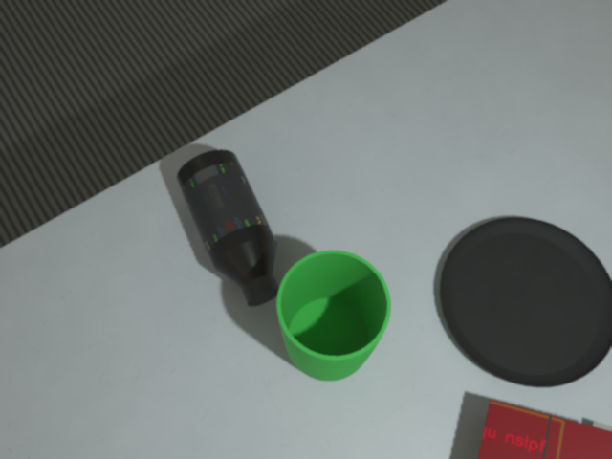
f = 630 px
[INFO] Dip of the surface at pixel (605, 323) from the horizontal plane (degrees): 30
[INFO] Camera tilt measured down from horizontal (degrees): 66
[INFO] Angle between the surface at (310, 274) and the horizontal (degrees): 88
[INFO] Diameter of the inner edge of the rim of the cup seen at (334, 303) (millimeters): 76
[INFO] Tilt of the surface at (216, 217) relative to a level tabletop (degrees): 23
